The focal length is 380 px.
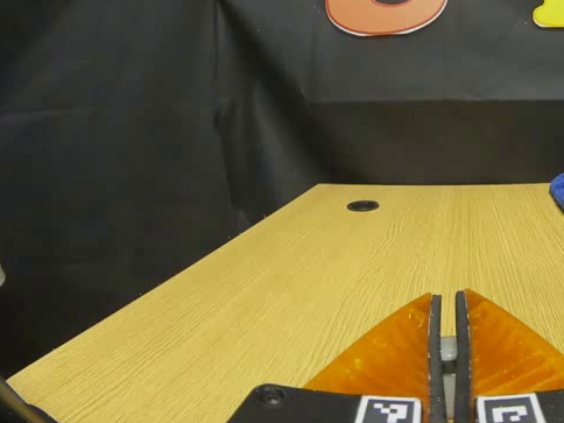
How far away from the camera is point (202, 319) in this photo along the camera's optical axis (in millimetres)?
301

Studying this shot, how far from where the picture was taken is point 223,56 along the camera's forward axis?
737mm

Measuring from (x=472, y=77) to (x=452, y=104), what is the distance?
0.065 metres

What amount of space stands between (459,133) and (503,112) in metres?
0.089

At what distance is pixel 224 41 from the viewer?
0.727 m

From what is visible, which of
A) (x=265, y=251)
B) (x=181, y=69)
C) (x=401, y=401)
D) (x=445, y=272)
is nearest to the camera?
(x=401, y=401)

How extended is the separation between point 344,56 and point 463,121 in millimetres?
266

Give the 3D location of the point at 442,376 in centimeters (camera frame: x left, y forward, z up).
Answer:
(-4.0, 9.3, -5.8)

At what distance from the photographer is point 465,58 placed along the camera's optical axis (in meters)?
0.516

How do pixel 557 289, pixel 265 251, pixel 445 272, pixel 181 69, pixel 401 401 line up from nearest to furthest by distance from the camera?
pixel 401 401 → pixel 557 289 → pixel 445 272 → pixel 265 251 → pixel 181 69

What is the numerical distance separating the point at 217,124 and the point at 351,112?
300 millimetres

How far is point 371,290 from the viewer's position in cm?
31.7

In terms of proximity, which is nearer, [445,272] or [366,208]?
[445,272]

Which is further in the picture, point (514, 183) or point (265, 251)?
point (514, 183)

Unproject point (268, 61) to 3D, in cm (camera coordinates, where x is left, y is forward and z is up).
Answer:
(4.6, 70.4, 33.7)

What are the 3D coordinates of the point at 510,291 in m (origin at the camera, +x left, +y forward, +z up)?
(-0.184, 0.265, -0.088)

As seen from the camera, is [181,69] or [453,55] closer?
[453,55]

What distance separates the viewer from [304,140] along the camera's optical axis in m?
0.734

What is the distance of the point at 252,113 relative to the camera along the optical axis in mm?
767

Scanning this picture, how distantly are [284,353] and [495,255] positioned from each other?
243 millimetres

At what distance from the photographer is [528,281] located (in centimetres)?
27.1

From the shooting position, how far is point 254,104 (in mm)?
758

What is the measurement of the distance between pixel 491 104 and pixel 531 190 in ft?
0.609
